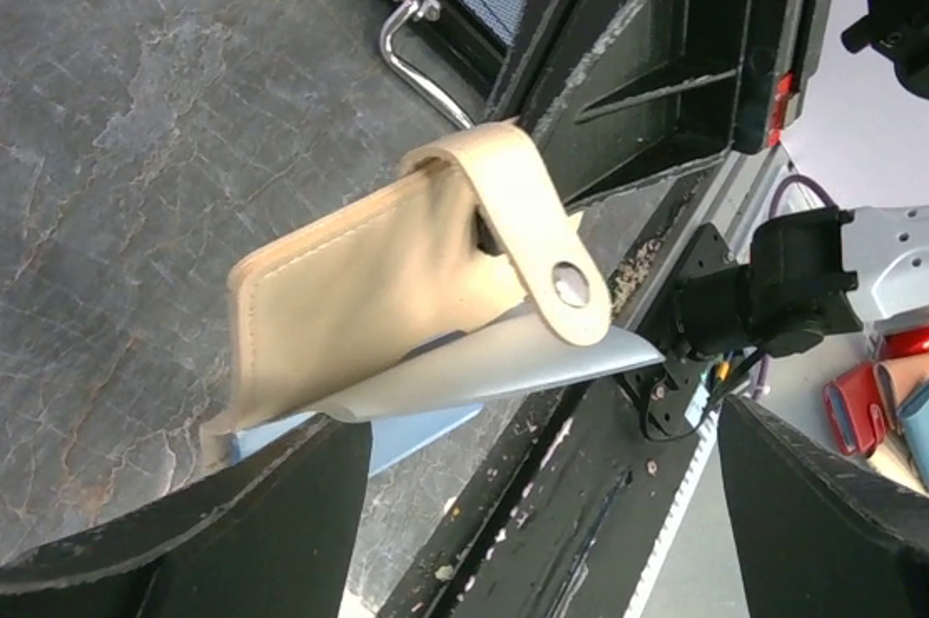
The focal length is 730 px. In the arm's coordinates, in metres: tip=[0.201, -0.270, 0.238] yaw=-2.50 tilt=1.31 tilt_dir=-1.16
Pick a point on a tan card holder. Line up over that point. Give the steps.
Tan card holder: pixel (376, 281)
Spot straight below the gripper: (421, 441)
Offset right in the image ≈ -0.034 m
Offset up in the image ≈ 0.023 m
Image right, in the arm's axes = (cos(yaw), sin(yaw)) = (cos(-2.50), sin(-2.50)) = (-0.801, -0.598)
Image up, in the arm's axes = (-sin(yaw), cos(yaw)) = (0.598, -0.801)
Move = offset right * image right + offset up * image up = -0.034 * (-0.801, -0.598) + 0.023 * (0.598, -0.801) = (0.041, 0.002) m
Goal = tip + move = (0.201, -0.270) + (0.041, 0.002) = (0.242, -0.268) m
Distance to move = sqrt(0.041^2 + 0.002^2) = 0.041 m
Lined up before moving (within 0.02 m)? 0.041 >= 0.02, so no
